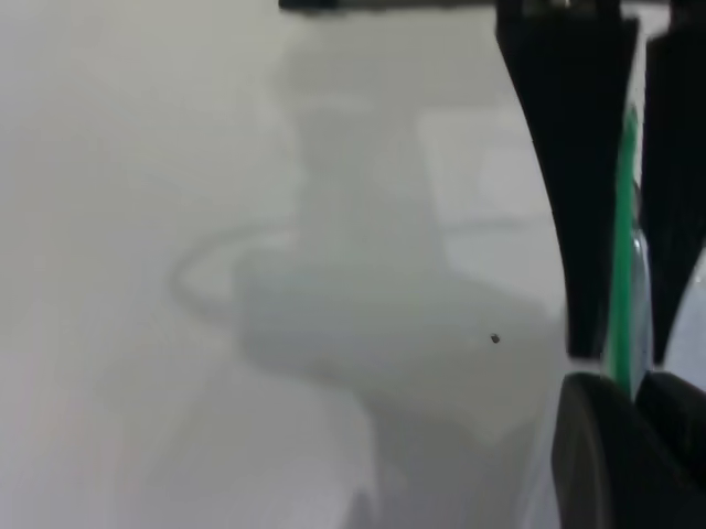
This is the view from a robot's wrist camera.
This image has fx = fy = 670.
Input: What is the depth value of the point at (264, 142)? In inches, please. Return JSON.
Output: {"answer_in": 13.3}
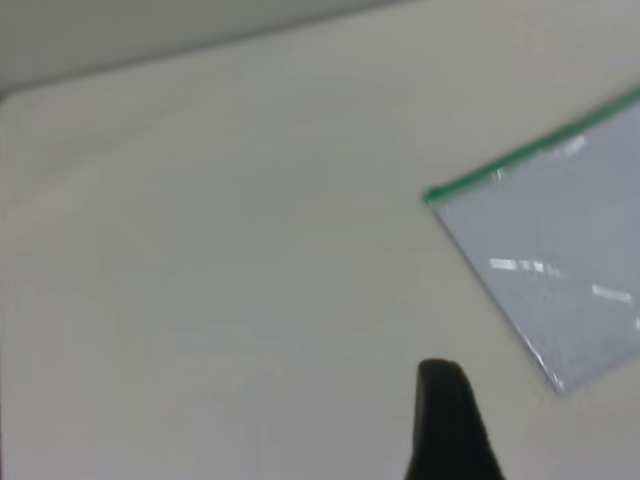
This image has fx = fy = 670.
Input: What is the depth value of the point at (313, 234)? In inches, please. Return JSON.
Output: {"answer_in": 27.1}
